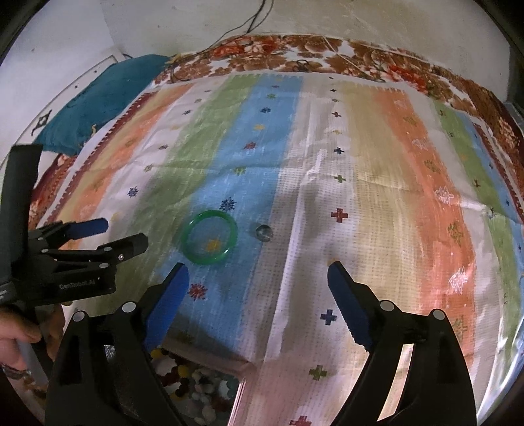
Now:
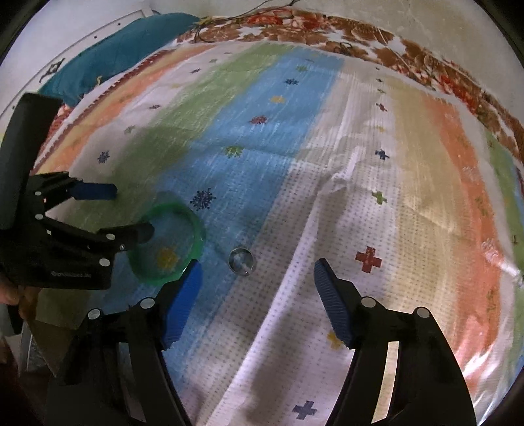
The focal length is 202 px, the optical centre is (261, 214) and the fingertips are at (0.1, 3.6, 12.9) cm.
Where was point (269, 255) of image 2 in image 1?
[279, 226]
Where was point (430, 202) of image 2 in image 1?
[380, 173]
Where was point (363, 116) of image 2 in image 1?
[323, 125]
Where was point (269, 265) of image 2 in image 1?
[281, 232]
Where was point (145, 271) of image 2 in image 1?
[199, 258]
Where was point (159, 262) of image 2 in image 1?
[208, 249]
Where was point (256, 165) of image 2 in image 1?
[257, 176]
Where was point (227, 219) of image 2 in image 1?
[248, 212]
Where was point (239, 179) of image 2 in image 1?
[248, 187]
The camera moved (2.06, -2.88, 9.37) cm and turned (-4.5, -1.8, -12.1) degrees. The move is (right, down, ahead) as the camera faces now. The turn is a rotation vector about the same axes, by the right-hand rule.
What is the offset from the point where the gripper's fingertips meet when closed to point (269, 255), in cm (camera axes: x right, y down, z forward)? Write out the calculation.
Match in image 1: (279, 226)
Lens distortion: small
With the camera's turn undone = (279, 226) rotated by (4.5, 1.8, 12.1) degrees = (284, 214)
Parallax in y = 214 - 255 = -41 px
Pixels from centre = 214 - 214 = 0 px
Depth = (focal length · move down - pixels from centre · move ahead) / parallax = (202 · (-2.88) - 0 · 9.37) / (-41) = (-581.76 - 0) / (-41) = -581.76 / (-41) = 14.2 cm
Right of the camera = (x - centre x) · depth / focal length = (269 - 261) · 14.2 / 202 = 0.6 cm
Down from the camera = (y - centre y) · depth / focal length = (255 - 214) · 14.2 / 202 = 2.9 cm
Offset = (right, down, depth) - fingertips = (0.6, 2.9, 14.2) - (0.1, 3.6, 12.9) = (0.5, -0.7, 1.3) cm
Would the fingertips close on that exact spot? maybe
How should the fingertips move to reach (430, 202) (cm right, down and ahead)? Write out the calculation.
Match in image 1: (380, 173)
Lens distortion: too large to triangulate
Estimated depth ≈ 14.8 cm
Right of the camera ≈ 16.8 cm
Down from the camera ≈ -1.2 cm
Offset = (right, down, depth) - fingertips = (16.8, -1.2, 14.8) - (0.1, 3.6, 12.9) = (16.7, -4.8, 1.9) cm
Would the fingertips close on that exact spot? no
